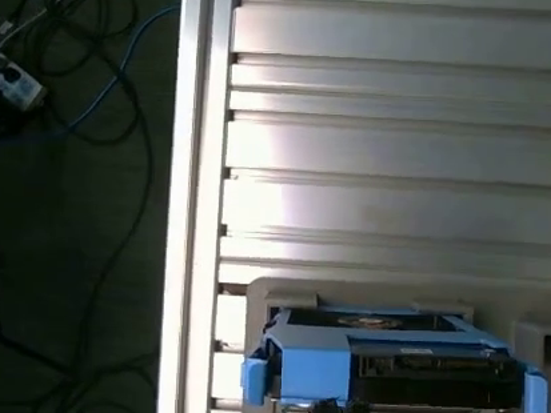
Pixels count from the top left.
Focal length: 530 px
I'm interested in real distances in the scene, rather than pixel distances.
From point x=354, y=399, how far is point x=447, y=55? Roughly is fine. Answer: I'd say 0.25 m.
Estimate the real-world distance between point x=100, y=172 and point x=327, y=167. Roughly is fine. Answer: 0.95 m
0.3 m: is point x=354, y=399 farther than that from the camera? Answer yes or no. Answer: no
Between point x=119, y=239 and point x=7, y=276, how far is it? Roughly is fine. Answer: Around 0.27 m.
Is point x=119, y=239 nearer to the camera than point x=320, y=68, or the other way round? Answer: Should be point x=320, y=68.
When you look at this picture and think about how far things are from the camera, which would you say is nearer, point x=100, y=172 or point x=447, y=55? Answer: Point x=447, y=55, by the look of it.
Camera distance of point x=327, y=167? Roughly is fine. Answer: Estimated at 0.36 m.
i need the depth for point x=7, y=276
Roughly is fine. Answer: Point x=7, y=276 sits about 1.21 m away.
